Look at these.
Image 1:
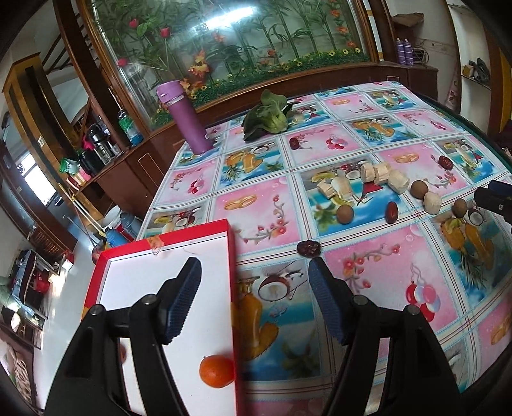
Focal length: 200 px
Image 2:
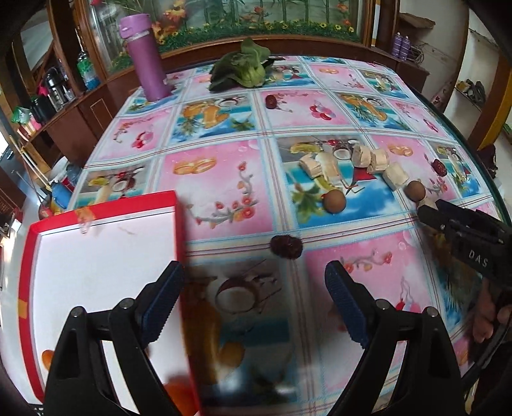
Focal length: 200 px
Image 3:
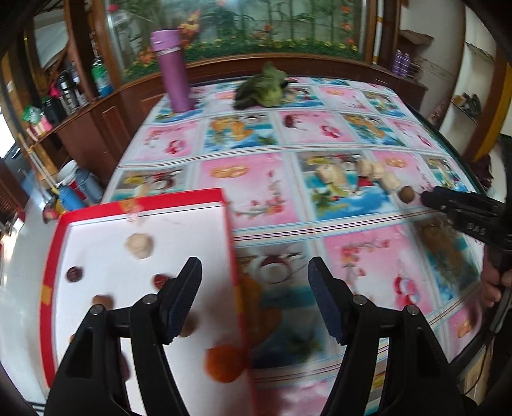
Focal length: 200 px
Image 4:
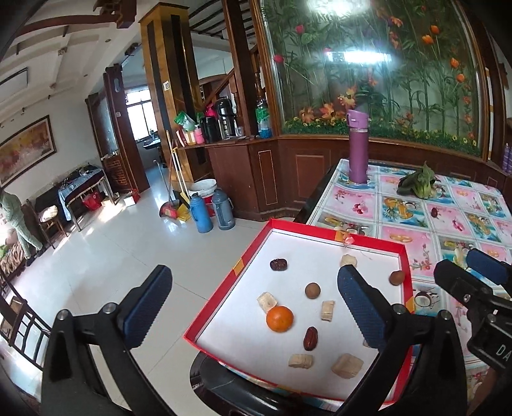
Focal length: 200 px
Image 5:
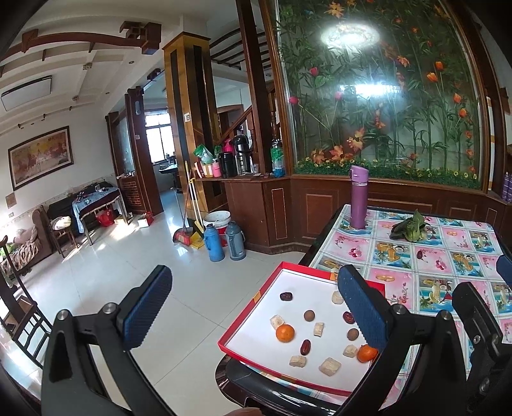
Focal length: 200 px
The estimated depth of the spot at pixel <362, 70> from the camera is 101.1 cm.
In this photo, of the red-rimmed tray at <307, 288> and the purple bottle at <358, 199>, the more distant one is the purple bottle.
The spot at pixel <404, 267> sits 40.3 cm from the camera.
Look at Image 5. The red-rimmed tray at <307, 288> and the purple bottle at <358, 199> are 37.6 cm apart.
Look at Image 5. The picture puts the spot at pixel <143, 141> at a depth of 298.9 cm.
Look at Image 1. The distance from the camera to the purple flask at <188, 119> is 44.0 cm.
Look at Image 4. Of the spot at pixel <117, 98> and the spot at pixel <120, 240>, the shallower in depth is the spot at pixel <120, 240>.
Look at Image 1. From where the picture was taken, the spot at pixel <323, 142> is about 34.5 cm away.
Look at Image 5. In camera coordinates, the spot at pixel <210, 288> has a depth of 148.6 cm.
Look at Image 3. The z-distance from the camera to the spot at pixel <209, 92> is 47.8 cm.
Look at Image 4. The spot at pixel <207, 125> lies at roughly 151.1 cm from the camera.
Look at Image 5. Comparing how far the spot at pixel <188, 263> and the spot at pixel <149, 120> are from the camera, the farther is the spot at pixel <149, 120>.
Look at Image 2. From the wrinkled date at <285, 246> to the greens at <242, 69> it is 31.4 cm.
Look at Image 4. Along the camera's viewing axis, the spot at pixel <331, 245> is 32.8 cm out.
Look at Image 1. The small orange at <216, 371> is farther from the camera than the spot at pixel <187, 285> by 3.2 cm.
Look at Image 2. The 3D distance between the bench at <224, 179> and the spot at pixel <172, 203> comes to 6.1 cm.
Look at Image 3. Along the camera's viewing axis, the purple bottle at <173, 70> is 32.9 cm out.
